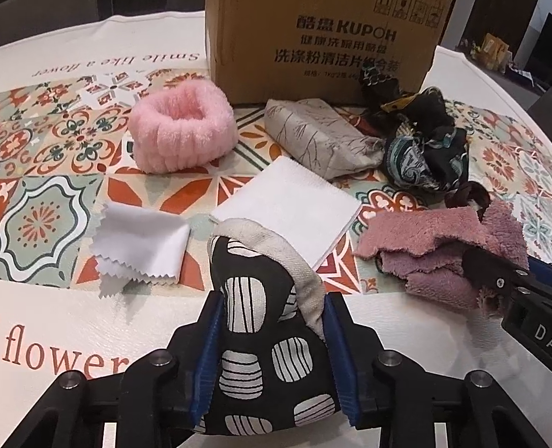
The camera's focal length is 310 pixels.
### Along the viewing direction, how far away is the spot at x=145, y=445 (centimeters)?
4.6 cm.

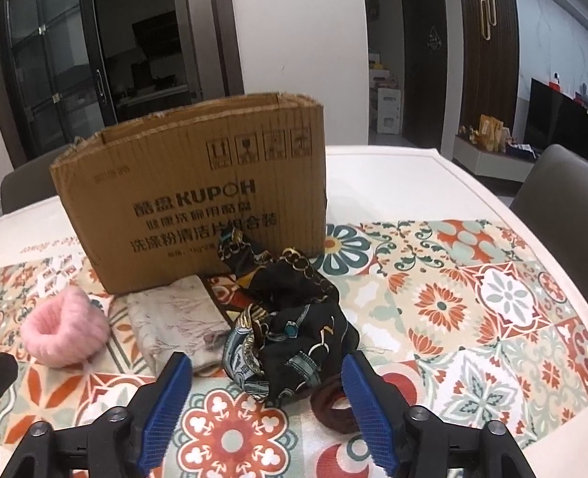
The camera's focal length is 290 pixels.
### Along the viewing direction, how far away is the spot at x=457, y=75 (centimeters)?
192.2 cm.

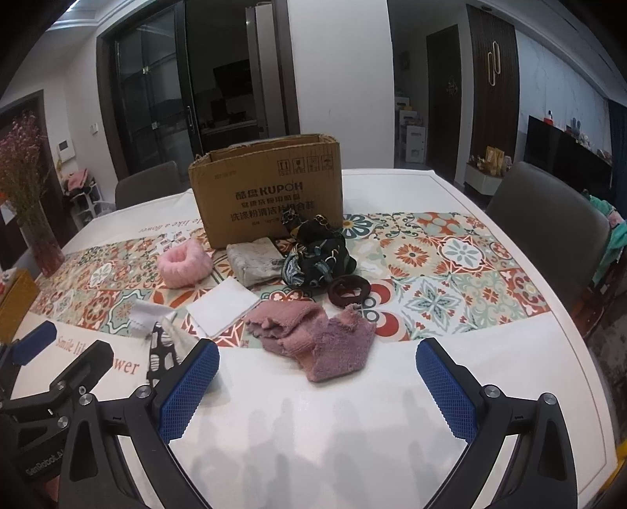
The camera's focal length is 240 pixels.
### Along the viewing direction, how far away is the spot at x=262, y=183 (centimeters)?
33.4 cm.

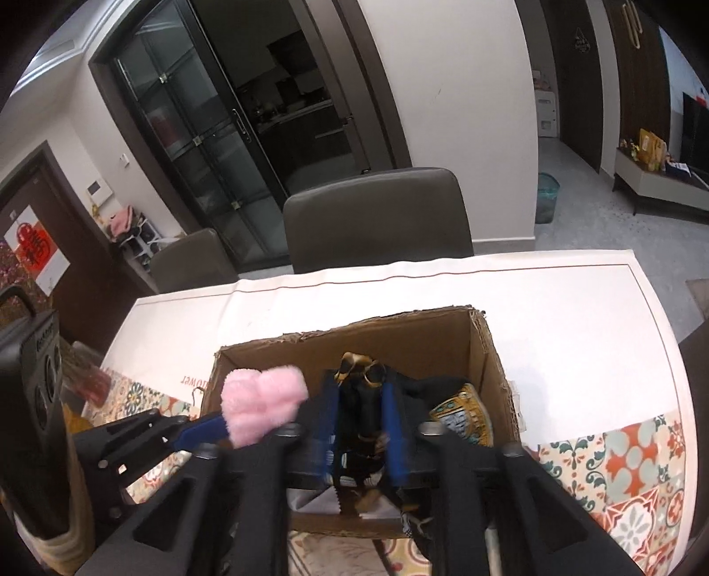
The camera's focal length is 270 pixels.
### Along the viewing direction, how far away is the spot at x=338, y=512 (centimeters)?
19.4 cm.

